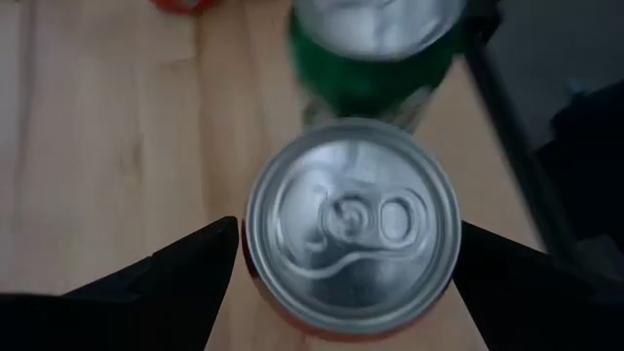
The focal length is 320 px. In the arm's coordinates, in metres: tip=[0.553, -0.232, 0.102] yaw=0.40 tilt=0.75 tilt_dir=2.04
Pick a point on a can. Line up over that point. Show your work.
Can: pixel (352, 237)
Spot straight below the gripper: (343, 233)
Error right in the picture ≈ 0.001 m
Error up in the picture ≈ -0.007 m
Picture right, in the arm's axes = (cos(yaw), sin(yaw)) = (cos(0.40), sin(0.40)) = (0.921, 0.389)
Picture up, in the arm's axes = (-sin(yaw), cos(yaw)) = (-0.389, 0.921)
Move = error right × picture right + error up × picture up = 0.001 × (0.921, 0.389) + (-0.007) × (-0.389, 0.921) = (0.004, -0.006) m
Target = tip + move = (0.553, -0.232) + (0.004, -0.006) = (0.557, -0.238) m
Length of the move = √(0.004² + (-0.006)²) = 0.007 m
Already lined up (within 0.02 m)? 0.007 < 0.02, so yes
